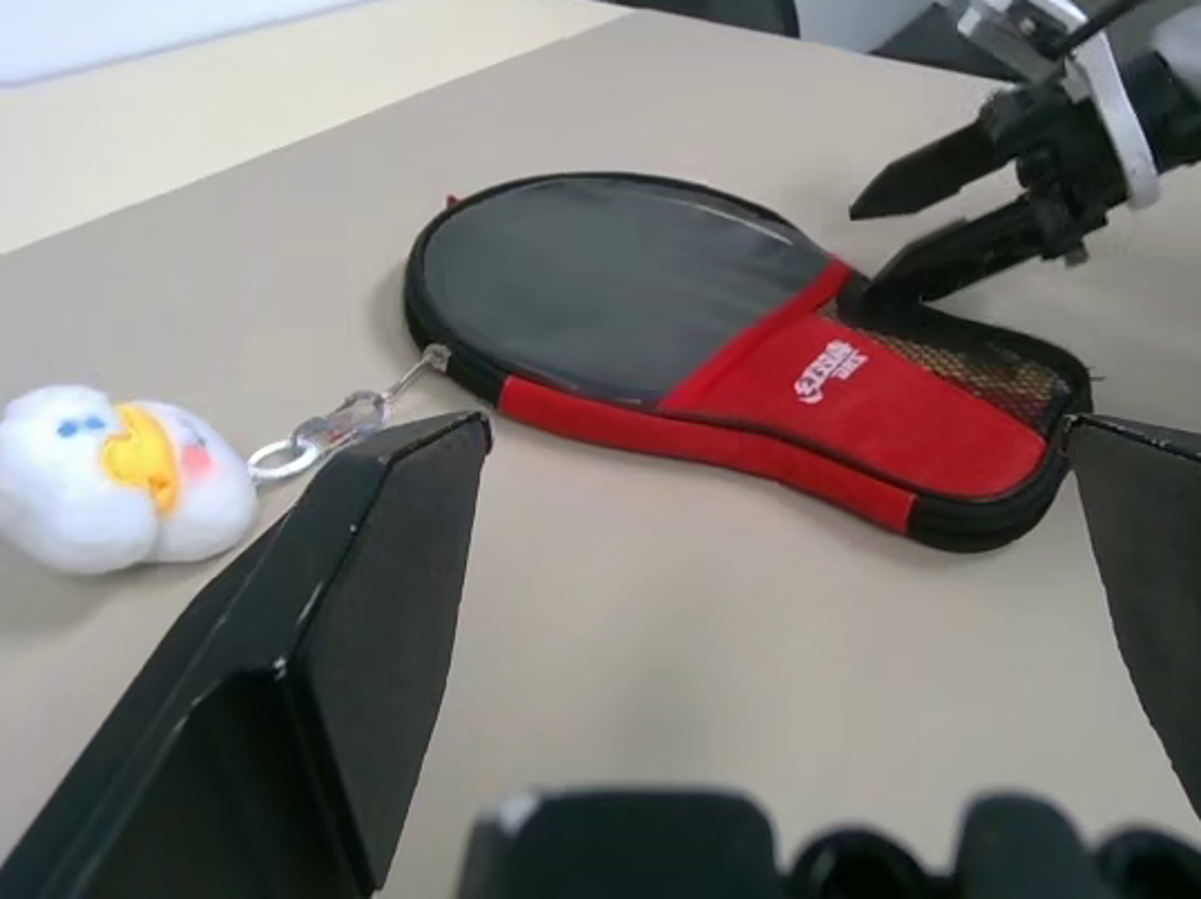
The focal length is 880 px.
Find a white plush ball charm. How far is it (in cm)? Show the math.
Location: (106, 487)
Edge pixels: (125, 402), (125, 567)
Apparent size = 567 - 402 = 165 px
True size ≈ 4.4 cm
Depth = focal length * true size / apparent size = 880 * 4.4 / 165 = 23.5 cm
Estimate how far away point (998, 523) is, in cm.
26.8
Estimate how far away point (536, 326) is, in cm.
33.4
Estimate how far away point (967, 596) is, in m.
0.26
